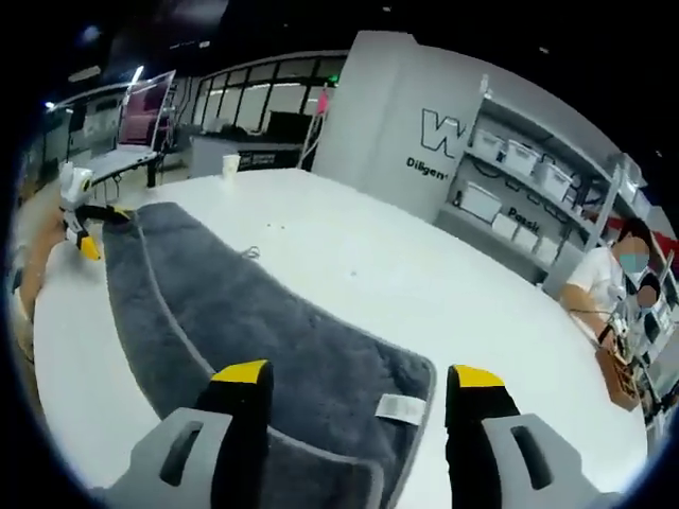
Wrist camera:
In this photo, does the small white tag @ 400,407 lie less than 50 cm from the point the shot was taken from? Yes
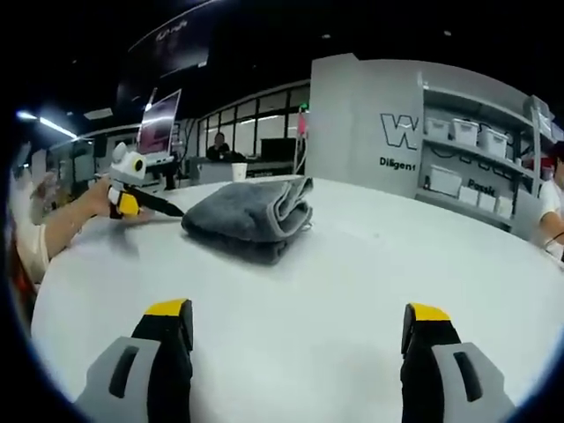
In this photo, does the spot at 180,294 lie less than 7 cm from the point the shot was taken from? No
